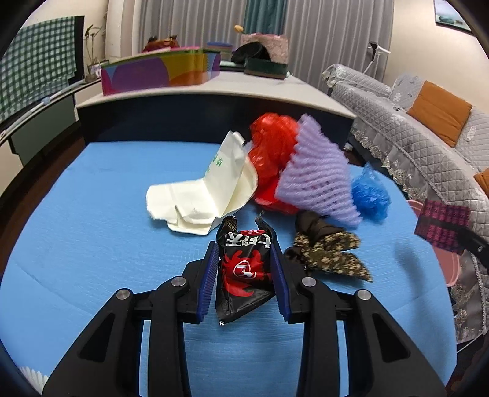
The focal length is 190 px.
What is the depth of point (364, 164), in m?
1.01
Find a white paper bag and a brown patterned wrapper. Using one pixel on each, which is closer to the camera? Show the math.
White paper bag: pixel (198, 198), depth ~ 21.4 cm
Brown patterned wrapper: pixel (327, 250), depth ~ 14.9 cm
Comparison: 14.9 < 21.4
Closer to the camera: brown patterned wrapper
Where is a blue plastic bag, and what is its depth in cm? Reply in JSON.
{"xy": [369, 192], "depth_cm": 22.3}
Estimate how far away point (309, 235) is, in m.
0.17
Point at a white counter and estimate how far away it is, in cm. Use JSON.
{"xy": [213, 89], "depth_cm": 27.9}
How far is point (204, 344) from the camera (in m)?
0.11
